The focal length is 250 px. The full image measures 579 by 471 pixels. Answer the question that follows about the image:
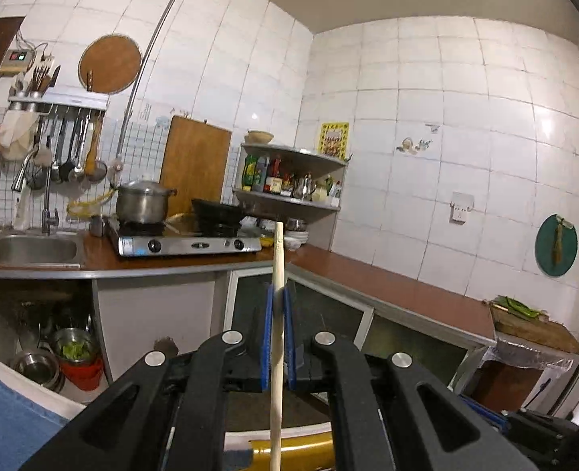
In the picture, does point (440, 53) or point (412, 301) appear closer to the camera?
point (412, 301)

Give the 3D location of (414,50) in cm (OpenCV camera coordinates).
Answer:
(93.8, -132.8, 124.9)

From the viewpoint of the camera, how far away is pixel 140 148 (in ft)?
3.631

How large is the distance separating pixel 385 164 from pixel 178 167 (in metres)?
1.291

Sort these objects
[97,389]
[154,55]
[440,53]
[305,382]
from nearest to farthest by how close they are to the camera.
[305,382], [97,389], [154,55], [440,53]

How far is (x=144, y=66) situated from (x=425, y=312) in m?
1.818

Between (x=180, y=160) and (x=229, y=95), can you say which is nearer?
(x=180, y=160)

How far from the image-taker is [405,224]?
141.9 cm

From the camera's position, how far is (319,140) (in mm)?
1830

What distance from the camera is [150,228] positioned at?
3.138 feet

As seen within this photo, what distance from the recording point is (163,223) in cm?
106.3

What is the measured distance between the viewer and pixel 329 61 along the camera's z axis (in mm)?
1730

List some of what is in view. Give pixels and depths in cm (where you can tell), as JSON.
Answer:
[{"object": "pale wooden chopstick", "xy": [277, 354]}, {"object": "gas stove", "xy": [188, 246], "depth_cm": 95.4}, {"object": "sink", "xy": [29, 249]}, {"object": "open cabinet", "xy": [61, 350]}, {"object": "steel pot", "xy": [142, 204], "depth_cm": 86.7}, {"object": "wall rack", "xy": [77, 98]}]

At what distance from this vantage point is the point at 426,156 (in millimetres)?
1309

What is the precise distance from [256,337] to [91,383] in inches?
45.97

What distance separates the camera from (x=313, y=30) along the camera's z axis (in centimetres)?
174.4

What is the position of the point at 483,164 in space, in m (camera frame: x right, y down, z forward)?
(1.138, -0.398, 1.066)

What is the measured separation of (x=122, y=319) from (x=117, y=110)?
102.3cm
